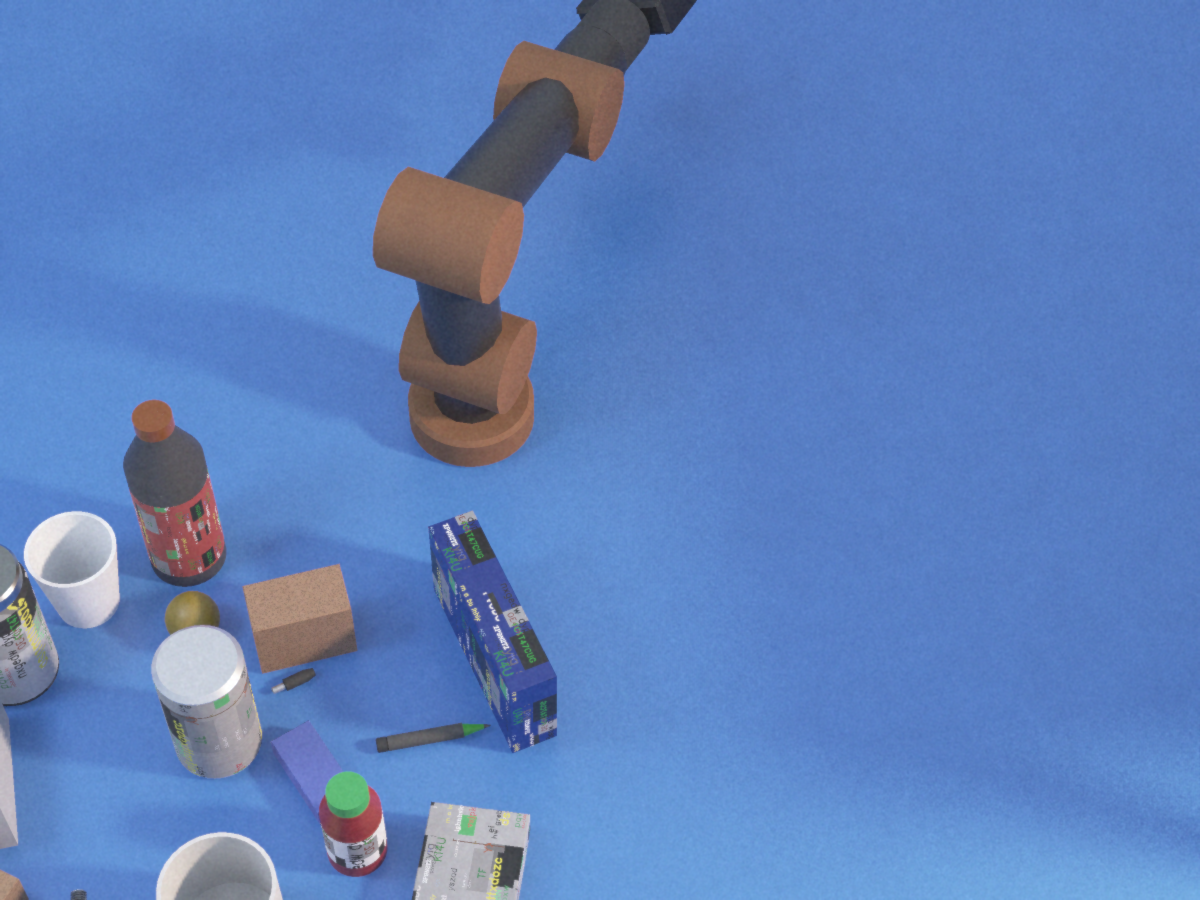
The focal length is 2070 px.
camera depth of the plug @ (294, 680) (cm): 161
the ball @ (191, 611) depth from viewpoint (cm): 161
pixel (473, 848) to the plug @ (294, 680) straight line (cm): 21
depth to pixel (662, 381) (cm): 180
